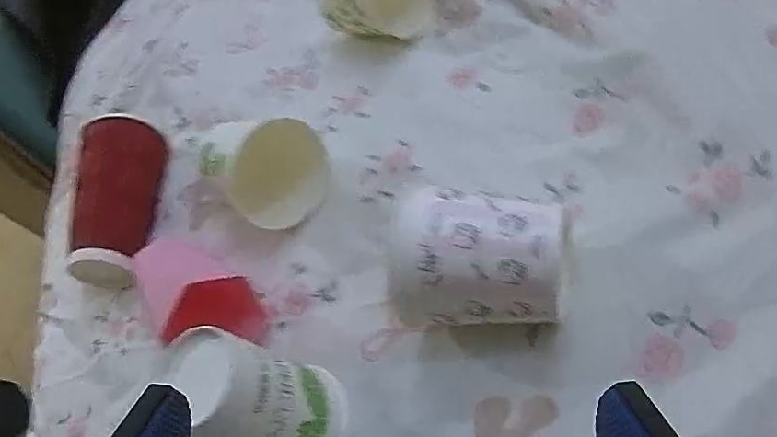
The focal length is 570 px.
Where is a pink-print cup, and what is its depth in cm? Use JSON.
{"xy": [481, 260], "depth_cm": 23.2}
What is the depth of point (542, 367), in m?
0.250
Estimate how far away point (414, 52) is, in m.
0.403
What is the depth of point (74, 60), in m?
0.674
